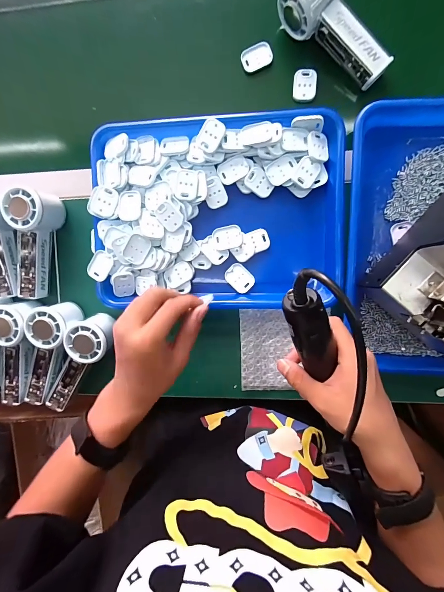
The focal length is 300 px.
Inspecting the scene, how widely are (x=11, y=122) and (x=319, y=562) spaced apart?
7.217ft

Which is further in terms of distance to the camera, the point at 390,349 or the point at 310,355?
the point at 390,349

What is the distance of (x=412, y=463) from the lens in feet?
0.944

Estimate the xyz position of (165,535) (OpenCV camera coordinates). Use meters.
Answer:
(-0.048, 0.205, 0.254)

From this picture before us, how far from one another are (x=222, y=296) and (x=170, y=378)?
14.5 centimetres

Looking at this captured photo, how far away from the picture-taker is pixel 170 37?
1.429 ft

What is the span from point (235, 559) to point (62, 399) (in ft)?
1.041

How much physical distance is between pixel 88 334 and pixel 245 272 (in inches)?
8.84

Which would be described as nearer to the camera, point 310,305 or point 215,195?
point 310,305

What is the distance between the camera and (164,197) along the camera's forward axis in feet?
1.287

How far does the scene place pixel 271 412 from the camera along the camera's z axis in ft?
1.367

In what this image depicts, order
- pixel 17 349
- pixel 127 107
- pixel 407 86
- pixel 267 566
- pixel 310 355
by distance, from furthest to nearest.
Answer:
pixel 407 86
pixel 127 107
pixel 17 349
pixel 310 355
pixel 267 566

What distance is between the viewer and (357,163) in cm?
36.6

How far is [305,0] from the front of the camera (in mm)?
341

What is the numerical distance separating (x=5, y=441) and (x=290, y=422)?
0.655 meters

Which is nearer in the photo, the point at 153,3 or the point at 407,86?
the point at 153,3

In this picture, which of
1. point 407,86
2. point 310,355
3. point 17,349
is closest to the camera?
point 310,355

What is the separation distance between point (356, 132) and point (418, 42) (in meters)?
0.778

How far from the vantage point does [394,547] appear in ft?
0.997

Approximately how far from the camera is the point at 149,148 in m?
0.400

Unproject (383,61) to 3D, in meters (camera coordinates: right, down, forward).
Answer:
(0.194, -0.282, 0.356)

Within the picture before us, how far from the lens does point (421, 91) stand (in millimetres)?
871

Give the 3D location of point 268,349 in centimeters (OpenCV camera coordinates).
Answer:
(6.6, 7.6, 42.2)
